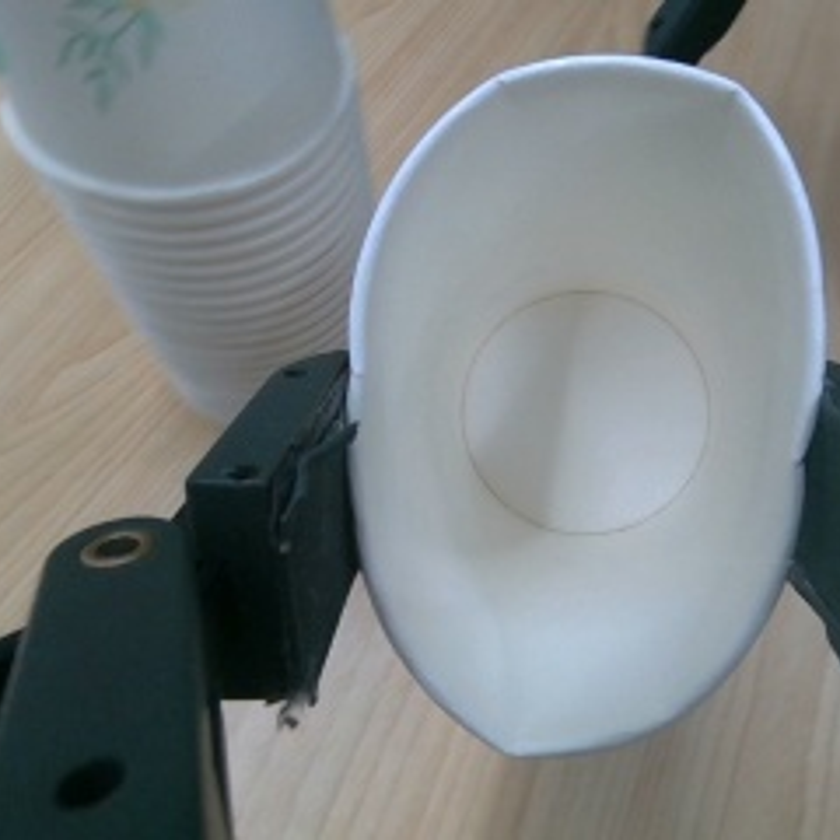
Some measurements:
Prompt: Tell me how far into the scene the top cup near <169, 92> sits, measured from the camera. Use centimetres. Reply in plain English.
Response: Measured from the camera, the top cup near <169, 92> is 13.1 centimetres away.

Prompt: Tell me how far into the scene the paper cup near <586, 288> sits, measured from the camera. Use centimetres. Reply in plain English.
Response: Measured from the camera, the paper cup near <586, 288> is 13.5 centimetres away.

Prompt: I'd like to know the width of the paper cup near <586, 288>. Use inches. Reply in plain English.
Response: The paper cup near <586, 288> measures 2.3 inches across.

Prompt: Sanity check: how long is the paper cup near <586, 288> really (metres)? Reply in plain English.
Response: The object referred to as the paper cup near <586, 288> is roughly 0.085 metres long.

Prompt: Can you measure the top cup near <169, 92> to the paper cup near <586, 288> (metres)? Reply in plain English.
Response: The segment joining the top cup near <169, 92> and the paper cup near <586, 288> has a length of 0.080 metres.

